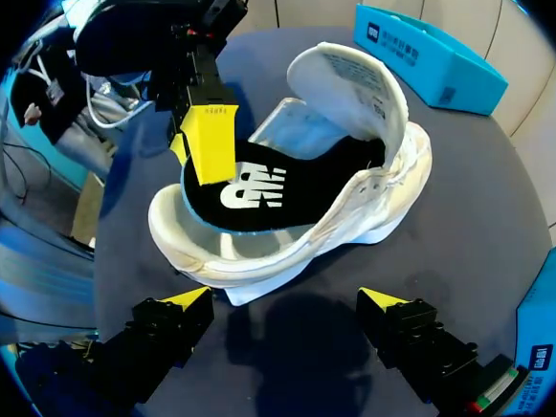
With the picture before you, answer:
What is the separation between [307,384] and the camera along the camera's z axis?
137 mm

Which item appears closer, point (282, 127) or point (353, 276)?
point (282, 127)

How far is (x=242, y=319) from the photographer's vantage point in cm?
17.1

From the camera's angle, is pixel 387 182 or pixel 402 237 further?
pixel 402 237

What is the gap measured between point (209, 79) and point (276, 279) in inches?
6.32

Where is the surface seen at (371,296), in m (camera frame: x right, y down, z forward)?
(0.047, 0.045, 0.087)

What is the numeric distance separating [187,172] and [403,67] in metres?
0.479

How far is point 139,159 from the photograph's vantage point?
0.286m

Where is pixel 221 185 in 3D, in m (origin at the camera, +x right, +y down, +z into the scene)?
(-0.030, -0.013, 0.105)

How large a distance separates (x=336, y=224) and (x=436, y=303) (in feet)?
0.573

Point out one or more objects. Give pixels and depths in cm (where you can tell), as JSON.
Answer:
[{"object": "black insole", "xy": [254, 187], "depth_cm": 11.6}, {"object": "shoe", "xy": [387, 194]}]

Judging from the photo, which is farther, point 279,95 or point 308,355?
point 279,95

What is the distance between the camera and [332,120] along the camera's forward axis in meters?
0.119

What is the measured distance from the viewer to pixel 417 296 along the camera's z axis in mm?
158

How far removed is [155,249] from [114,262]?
8.7cm

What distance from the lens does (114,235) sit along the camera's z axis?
22.8cm

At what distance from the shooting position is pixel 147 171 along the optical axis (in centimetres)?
26.8

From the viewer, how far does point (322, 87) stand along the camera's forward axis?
0.312ft
